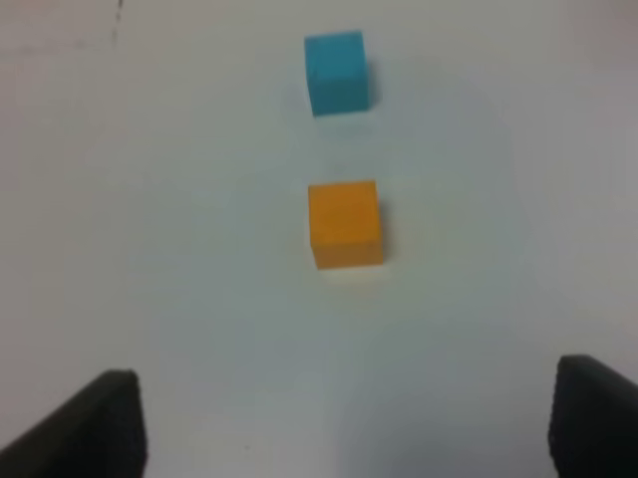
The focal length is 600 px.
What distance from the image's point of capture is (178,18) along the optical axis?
1.383 feet

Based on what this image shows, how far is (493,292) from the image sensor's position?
1.019 feet

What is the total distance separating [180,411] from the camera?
0.977 ft

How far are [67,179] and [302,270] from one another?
15.9cm

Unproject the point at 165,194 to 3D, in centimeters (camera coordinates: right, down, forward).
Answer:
(-8.9, -2.9, 35.6)

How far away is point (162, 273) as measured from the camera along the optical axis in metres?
0.333

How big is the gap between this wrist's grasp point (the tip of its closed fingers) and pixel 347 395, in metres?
0.180

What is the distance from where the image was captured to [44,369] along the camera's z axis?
0.314 meters

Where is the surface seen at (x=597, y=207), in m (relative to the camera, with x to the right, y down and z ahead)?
(0.151, -0.019, 0.326)

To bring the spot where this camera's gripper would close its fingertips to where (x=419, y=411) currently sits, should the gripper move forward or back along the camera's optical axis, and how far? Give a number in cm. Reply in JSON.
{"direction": "forward", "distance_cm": 16.7}

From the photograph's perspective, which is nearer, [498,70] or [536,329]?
[536,329]

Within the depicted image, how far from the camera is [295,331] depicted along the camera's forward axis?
12.27 inches

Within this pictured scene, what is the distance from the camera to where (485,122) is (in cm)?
35.9

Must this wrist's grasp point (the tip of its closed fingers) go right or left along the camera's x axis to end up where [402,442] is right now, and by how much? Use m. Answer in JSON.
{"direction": "right", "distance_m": 0.035}

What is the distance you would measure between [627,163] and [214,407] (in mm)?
258

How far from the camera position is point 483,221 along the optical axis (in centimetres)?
32.9

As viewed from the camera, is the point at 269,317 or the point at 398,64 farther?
the point at 398,64

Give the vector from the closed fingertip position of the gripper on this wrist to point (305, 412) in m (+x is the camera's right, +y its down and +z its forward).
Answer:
(-0.010, 0.052, 0.172)

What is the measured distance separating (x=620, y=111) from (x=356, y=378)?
220 millimetres

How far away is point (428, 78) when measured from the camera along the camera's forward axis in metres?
0.379

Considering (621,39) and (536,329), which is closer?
(536,329)

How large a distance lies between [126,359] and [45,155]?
0.150 meters

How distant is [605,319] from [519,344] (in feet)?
0.143

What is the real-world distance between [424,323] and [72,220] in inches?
8.30

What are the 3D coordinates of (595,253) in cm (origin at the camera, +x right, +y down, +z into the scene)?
(14.4, 0.5, 31.4)
